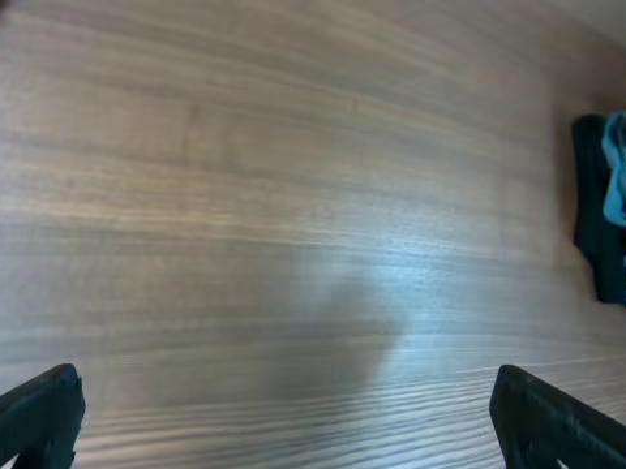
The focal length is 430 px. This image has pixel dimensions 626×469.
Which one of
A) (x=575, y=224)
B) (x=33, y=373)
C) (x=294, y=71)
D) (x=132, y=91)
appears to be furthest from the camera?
(x=575, y=224)

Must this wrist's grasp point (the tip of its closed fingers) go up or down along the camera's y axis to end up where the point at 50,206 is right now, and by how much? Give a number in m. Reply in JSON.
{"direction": "up", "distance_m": 0.052}

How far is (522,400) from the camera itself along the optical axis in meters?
0.086

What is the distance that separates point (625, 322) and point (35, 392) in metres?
0.744

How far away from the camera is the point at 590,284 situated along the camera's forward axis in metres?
0.587

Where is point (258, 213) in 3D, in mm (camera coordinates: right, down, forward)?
(-44, -17, 339)

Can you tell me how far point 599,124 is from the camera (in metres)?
0.605

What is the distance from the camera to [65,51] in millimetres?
279

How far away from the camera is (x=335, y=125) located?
0.393m

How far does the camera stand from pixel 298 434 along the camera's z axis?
1.085 ft

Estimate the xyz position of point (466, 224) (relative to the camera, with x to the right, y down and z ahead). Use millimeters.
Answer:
(166, -11, 469)

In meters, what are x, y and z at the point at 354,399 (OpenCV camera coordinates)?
(0.035, 0.141, 0.363)

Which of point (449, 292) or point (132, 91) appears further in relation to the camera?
point (449, 292)

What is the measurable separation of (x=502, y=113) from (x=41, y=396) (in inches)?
22.46

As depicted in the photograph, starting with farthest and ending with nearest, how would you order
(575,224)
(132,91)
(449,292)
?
1. (575,224)
2. (449,292)
3. (132,91)

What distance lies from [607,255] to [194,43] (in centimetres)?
56.9

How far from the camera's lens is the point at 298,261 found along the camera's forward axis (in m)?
0.352

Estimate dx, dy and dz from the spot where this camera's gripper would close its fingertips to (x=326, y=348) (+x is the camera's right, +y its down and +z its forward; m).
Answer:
(0.017, 0.061, 0.260)

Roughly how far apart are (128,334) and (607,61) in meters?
0.822

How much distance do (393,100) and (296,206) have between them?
0.168 m

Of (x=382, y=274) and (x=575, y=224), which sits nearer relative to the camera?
(x=382, y=274)

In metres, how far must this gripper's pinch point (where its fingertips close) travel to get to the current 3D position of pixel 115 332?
0.218

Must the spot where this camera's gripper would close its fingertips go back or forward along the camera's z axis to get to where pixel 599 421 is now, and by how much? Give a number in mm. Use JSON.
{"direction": "back", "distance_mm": 25}

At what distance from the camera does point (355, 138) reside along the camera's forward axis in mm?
403

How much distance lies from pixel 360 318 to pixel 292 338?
7.0 centimetres

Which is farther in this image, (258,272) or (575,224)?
(575,224)

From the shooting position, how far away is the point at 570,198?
1.941ft
